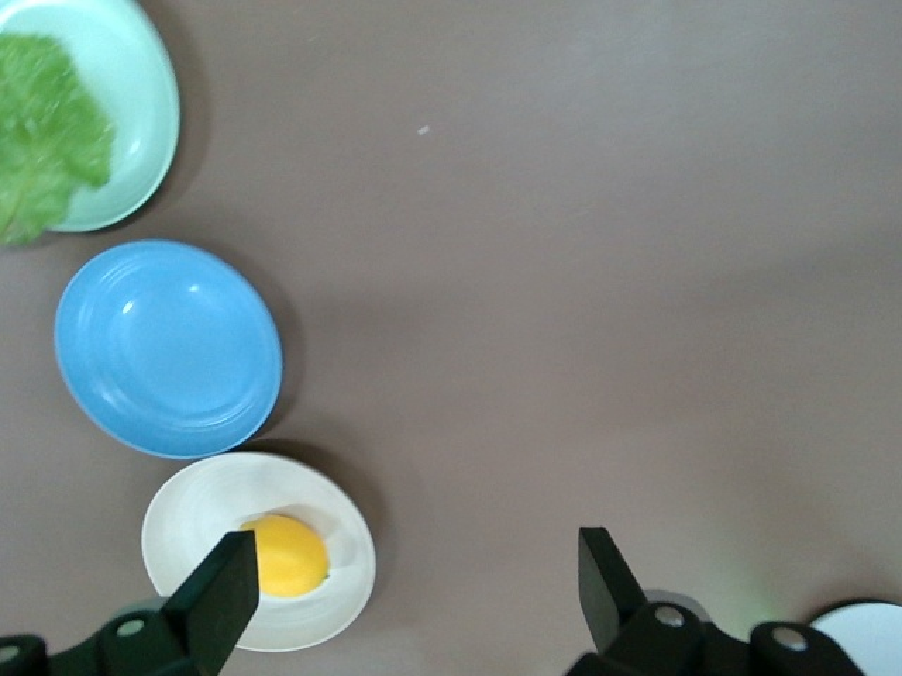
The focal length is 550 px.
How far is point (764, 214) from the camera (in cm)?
44.1
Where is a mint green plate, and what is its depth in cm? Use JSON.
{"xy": [114, 45], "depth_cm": 42.2}
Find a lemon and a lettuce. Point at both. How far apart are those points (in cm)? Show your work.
Lemon: pixel (292, 556), depth ~ 48.2 cm
Lettuce: pixel (54, 127), depth ~ 42.6 cm
Gap across the image ~ 39.9 cm
Depth gap = 48.2 - 42.6 = 5.6 cm
Total distance = sqrt(gap across the image**2 + depth gap**2) = sqrt(39.9**2 + 5.6**2) = 40.3 cm
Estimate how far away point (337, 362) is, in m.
0.493
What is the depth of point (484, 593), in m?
0.557
